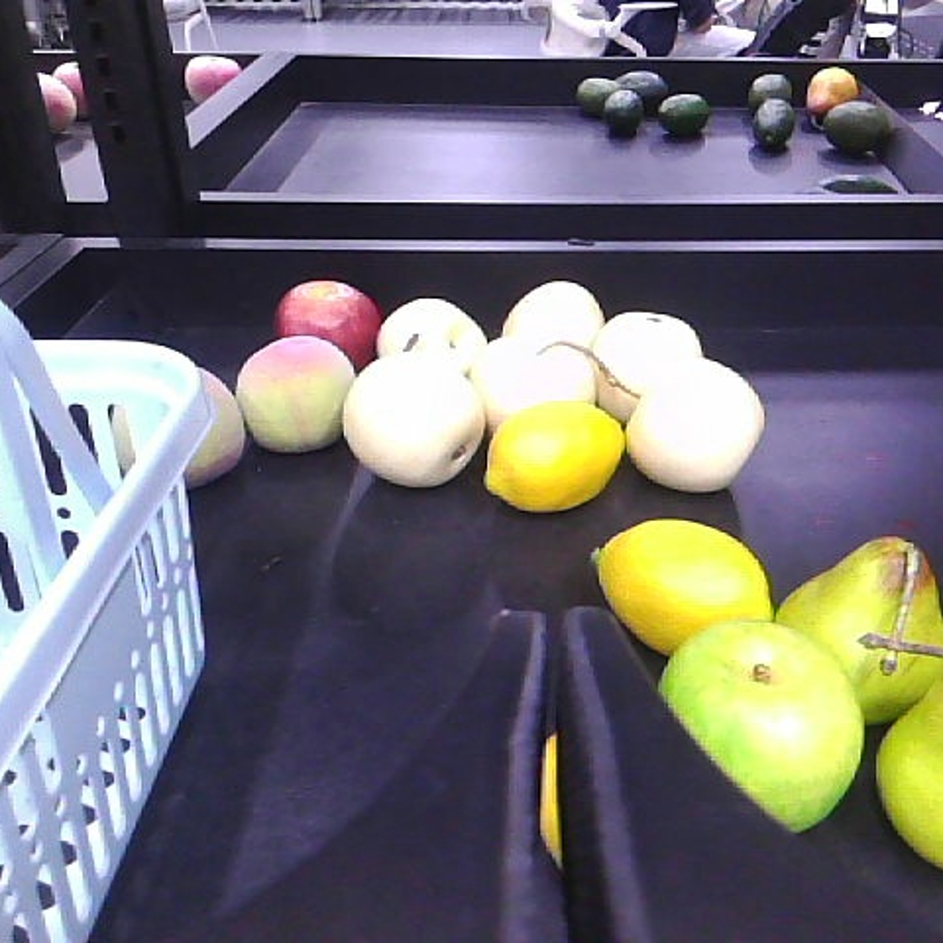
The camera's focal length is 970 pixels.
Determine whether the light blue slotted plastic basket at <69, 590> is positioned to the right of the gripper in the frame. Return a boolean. False
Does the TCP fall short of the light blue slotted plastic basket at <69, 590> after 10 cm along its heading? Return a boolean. True
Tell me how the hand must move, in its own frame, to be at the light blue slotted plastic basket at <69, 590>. Left: 13.7 cm, down: 7.0 cm, forward: 14.8 cm
